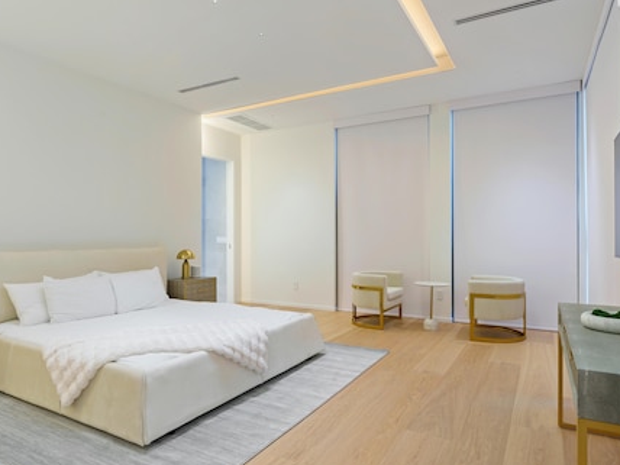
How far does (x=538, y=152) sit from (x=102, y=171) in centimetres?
489

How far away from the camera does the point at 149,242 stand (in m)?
4.87

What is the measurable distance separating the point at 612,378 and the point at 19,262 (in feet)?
13.2

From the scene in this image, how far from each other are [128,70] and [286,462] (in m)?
3.83

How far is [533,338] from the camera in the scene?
4.61 meters

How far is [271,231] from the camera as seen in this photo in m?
6.79

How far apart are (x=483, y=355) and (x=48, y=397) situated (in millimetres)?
3534

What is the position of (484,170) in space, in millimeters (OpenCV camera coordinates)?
(2133, -762, 5296)

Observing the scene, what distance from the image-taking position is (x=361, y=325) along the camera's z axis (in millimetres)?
5214

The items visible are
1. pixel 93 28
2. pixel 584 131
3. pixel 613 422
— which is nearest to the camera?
pixel 613 422

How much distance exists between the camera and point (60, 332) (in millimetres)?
2935

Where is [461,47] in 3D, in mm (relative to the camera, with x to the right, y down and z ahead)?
(1351, -1664, 3879)

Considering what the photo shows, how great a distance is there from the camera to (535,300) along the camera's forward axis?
5.02 metres

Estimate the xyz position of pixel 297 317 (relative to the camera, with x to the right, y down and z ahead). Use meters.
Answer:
(-0.11, 0.75, 3.65)

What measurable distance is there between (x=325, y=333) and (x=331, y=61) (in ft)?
9.48

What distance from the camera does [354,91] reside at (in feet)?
16.5

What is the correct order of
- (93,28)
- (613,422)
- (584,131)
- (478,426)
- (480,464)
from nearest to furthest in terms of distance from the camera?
1. (613,422)
2. (480,464)
3. (478,426)
4. (93,28)
5. (584,131)

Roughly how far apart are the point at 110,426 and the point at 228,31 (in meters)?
2.96

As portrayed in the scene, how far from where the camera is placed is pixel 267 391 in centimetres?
299

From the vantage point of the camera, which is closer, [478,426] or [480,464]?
[480,464]

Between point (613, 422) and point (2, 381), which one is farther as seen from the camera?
point (2, 381)

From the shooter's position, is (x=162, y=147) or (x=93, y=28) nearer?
(x=93, y=28)

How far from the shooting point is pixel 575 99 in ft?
15.9
